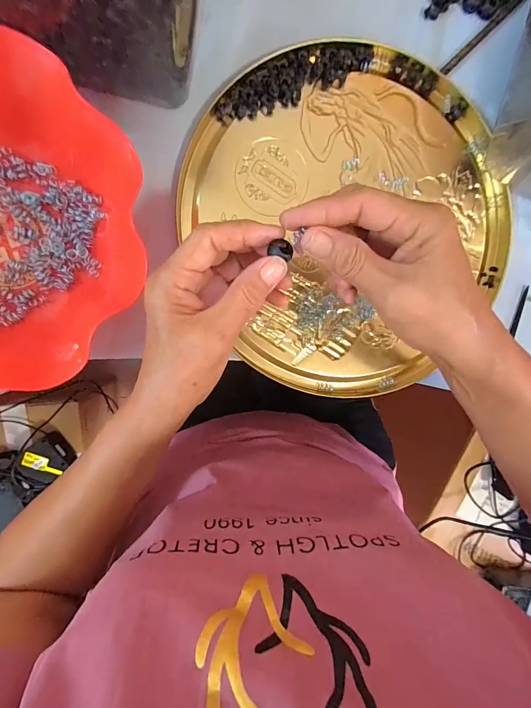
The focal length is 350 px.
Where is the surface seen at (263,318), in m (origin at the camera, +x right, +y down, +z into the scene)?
(-0.002, -0.032, 0.310)

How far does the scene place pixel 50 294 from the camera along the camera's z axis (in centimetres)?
27.6

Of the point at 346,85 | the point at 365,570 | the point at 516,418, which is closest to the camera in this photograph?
the point at 365,570

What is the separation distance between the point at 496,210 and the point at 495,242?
29 mm

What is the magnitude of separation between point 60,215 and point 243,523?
0.882 ft

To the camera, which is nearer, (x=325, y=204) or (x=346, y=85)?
(x=325, y=204)

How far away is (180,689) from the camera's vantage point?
5.84 inches

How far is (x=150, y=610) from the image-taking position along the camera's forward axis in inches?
6.96

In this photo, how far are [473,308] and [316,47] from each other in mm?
267

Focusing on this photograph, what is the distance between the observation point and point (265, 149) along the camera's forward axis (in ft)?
0.985

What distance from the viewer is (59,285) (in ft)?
0.905

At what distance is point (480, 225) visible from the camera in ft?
1.088

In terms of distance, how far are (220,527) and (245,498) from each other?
0.135 ft

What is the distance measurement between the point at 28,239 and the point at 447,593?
0.373 m

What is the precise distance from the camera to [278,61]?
0.958 ft

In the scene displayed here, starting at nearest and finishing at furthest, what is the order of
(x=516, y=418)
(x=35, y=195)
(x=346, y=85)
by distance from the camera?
(x=516, y=418) < (x=35, y=195) < (x=346, y=85)

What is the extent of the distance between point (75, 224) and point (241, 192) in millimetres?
137

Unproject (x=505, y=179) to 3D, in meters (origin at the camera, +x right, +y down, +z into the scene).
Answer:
(0.224, -0.162, 0.323)

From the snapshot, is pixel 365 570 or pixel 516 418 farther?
pixel 516 418

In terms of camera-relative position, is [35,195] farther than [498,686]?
Yes

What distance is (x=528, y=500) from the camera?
28.2 centimetres

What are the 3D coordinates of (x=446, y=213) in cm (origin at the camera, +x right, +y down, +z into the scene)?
(9.9, -7.6, 18.9)

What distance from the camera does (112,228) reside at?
0.882ft
